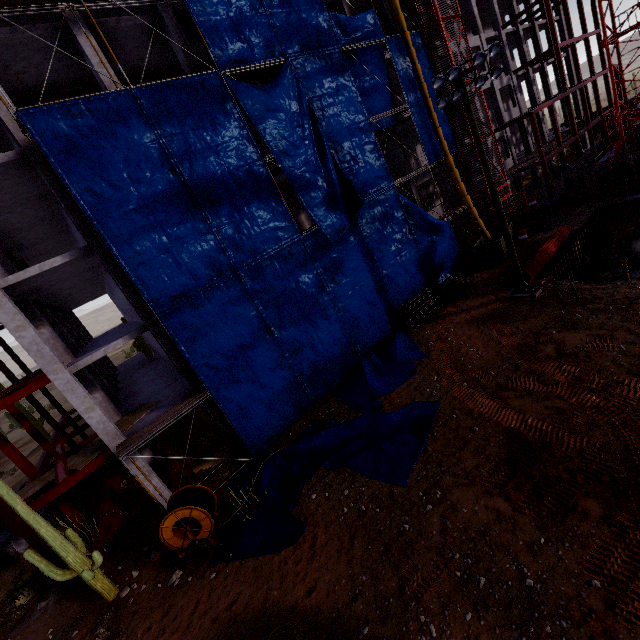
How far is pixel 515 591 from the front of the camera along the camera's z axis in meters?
6.84

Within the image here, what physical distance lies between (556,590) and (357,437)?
739 centimetres

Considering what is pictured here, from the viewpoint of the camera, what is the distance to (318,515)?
424 inches

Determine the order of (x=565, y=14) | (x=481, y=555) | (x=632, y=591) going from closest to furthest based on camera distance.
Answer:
(x=632, y=591)
(x=481, y=555)
(x=565, y=14)

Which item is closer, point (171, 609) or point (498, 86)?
point (171, 609)

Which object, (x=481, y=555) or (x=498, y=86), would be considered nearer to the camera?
(x=481, y=555)

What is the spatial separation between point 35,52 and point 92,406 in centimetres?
1492

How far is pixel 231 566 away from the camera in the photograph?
10.6 m

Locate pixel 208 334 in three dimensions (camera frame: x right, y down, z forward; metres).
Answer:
(-4.92, 0.64, 14.12)

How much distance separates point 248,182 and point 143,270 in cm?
628

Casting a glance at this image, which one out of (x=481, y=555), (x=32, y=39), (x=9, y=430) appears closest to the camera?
(x=481, y=555)

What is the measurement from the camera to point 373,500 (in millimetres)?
10312

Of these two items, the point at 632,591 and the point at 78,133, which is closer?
the point at 632,591

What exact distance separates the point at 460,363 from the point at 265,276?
32.7 feet

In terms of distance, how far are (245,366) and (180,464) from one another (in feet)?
19.9

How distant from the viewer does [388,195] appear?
20.1 meters

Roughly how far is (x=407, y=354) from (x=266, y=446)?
8.52 m

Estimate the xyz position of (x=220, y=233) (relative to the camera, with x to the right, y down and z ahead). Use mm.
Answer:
(-4482, -3896, 14414)

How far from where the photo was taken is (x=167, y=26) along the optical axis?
14875 millimetres

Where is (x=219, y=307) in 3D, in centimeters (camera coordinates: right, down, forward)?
(-452, -56, 1439)

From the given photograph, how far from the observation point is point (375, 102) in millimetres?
20188

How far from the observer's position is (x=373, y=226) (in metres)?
19.4

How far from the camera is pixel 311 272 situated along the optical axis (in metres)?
17.0
